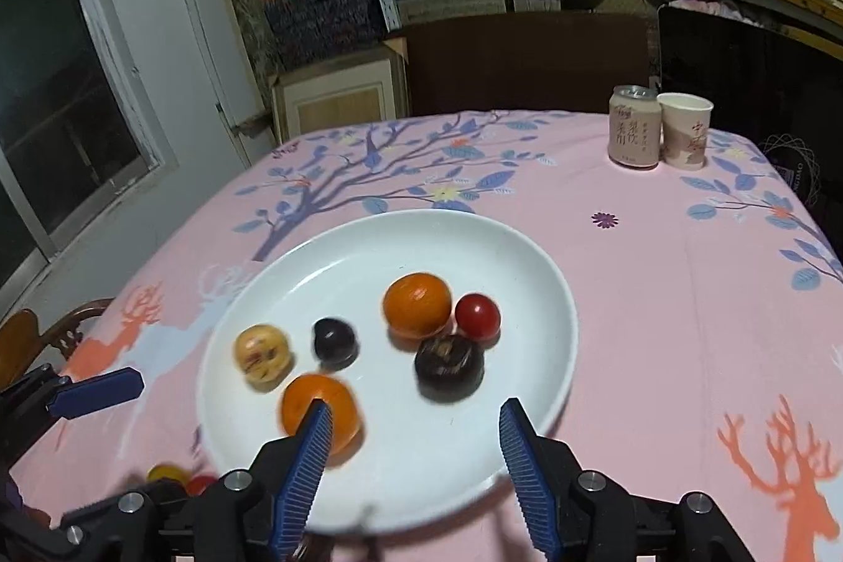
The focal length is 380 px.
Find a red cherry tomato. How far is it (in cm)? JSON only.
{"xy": [478, 320], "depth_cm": 23.2}
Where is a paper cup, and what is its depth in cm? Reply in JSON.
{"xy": [686, 114], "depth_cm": 31.0}
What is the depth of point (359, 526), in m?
0.154
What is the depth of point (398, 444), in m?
0.211
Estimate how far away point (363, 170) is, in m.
0.502
